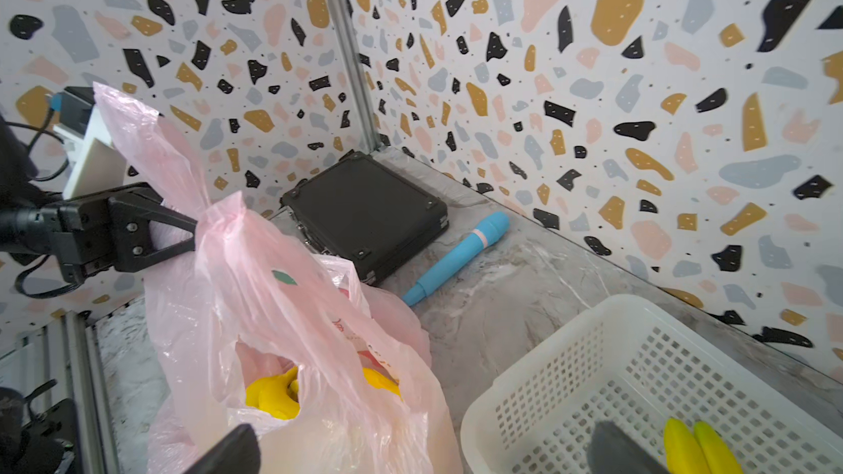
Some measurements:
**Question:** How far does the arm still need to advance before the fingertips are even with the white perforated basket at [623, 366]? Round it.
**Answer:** ~26 centimetres

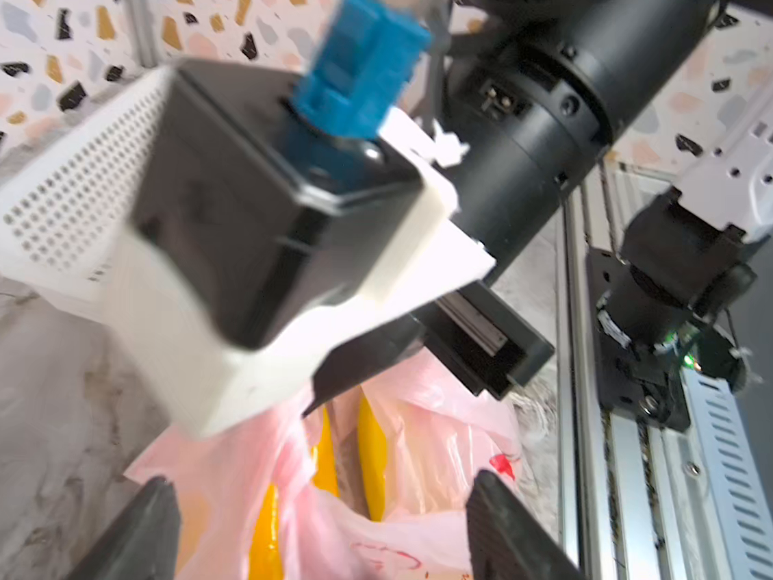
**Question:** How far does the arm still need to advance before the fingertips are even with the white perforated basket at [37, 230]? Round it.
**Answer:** ~32 centimetres

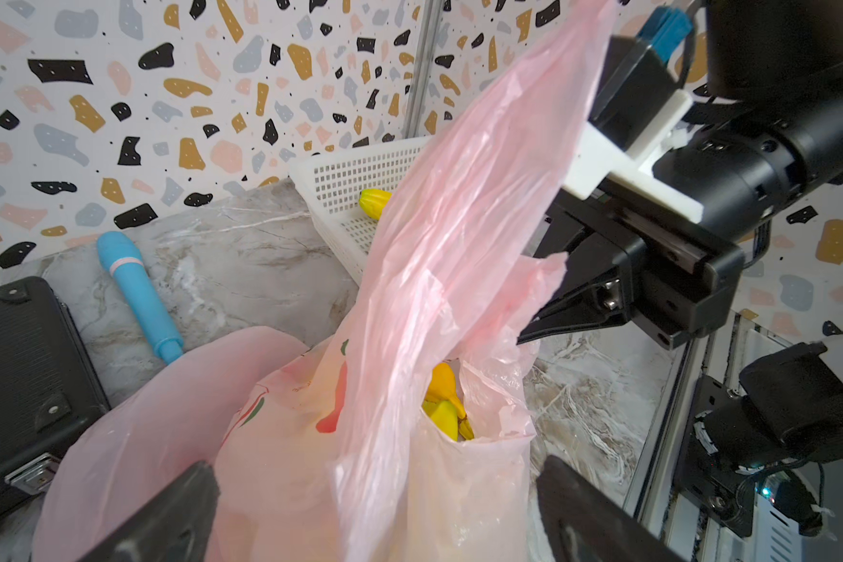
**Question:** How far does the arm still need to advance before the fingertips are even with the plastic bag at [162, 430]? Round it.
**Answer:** ~12 centimetres

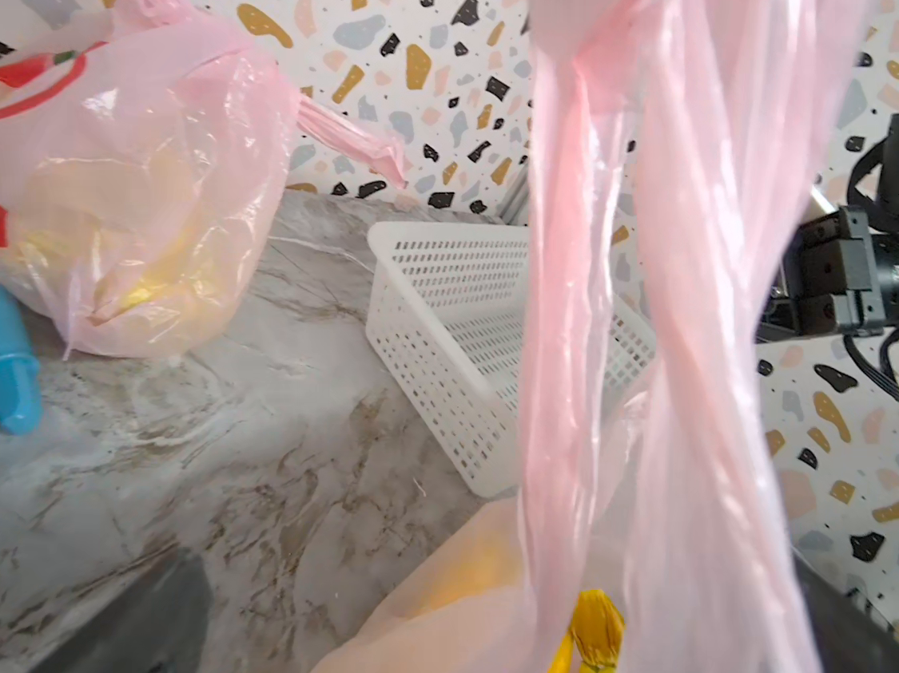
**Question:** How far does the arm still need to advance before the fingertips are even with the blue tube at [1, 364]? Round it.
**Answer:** ~18 centimetres

